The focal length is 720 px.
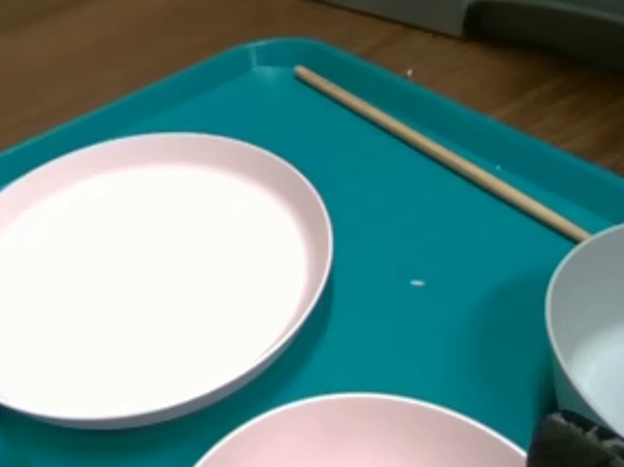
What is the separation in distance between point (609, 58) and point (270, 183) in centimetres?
23.8

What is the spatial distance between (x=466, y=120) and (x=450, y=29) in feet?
0.43

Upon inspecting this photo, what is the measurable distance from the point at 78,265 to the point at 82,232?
0.02 meters

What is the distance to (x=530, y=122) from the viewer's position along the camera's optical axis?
43.2 cm

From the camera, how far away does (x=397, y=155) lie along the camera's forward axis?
0.41 m

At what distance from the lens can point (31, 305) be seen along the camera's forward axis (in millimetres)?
322

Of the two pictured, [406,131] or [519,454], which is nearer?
[519,454]

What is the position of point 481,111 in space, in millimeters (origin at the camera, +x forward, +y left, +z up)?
(444, -98, 73)

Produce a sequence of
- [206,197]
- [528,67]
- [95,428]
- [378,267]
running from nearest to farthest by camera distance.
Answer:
[95,428] → [378,267] → [206,197] → [528,67]

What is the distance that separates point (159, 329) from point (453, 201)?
6.34 inches

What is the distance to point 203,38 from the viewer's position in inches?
21.28

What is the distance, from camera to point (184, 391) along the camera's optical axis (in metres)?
0.29

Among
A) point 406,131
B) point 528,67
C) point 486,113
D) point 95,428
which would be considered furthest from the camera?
point 528,67

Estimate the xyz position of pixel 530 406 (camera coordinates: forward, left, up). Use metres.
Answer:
(0.287, -0.079, -0.063)

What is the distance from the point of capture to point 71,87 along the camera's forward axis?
49.4 cm

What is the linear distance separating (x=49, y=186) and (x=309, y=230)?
0.14m

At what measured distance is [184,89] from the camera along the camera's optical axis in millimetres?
460

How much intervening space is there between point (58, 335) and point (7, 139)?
193 millimetres

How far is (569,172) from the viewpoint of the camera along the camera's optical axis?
0.38 metres

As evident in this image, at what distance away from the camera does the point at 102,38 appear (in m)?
0.55

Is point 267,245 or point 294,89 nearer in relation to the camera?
point 267,245

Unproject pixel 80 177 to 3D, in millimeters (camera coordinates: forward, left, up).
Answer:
(381, 128, 31)

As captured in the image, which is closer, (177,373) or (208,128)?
(177,373)
